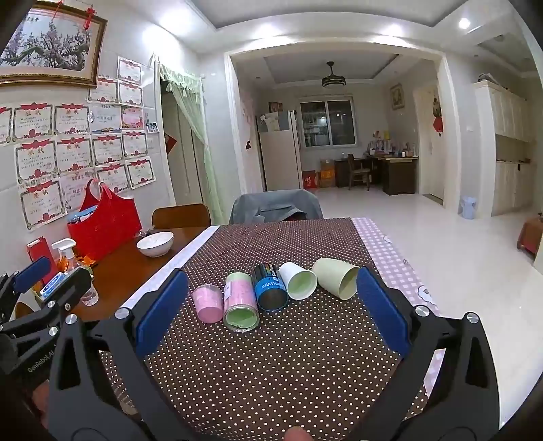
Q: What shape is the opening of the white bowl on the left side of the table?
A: The bowl's opening is round.
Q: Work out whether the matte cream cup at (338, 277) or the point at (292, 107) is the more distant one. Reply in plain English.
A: I'd go with the point at (292, 107).
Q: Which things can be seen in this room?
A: In view are a table with several cups, a bowl, a red bag, chairs, a fridge, a window, a ceiling light, a framed picture and papers on the wall.
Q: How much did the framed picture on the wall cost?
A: The photo can't show what the framed picture cost, so I can't tell.
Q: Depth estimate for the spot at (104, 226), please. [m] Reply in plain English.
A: It's roughly 0.75m from the lens.
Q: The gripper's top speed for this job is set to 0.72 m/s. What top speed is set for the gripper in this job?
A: 0.72 m/s
